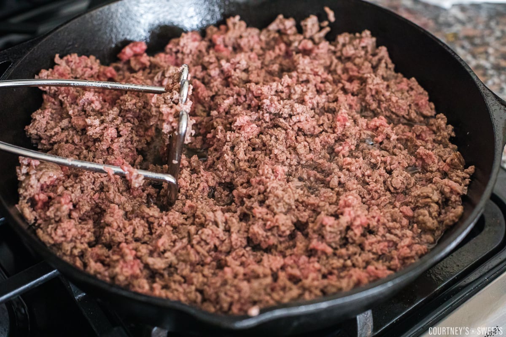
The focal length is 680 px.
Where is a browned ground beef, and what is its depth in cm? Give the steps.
Location: (262, 175)
Edge pixels: (18, 175), (471, 167)
Apparent size = sqrt((471 - 18)^2 + (175 - 167)^2) = 453 px
True size: about 28.0 cm
Depth = focal length * true size / apparent size = 680 * 28.0 / 453 = 42.0 cm
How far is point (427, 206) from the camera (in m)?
0.401
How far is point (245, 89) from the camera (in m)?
0.459
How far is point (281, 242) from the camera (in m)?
0.386
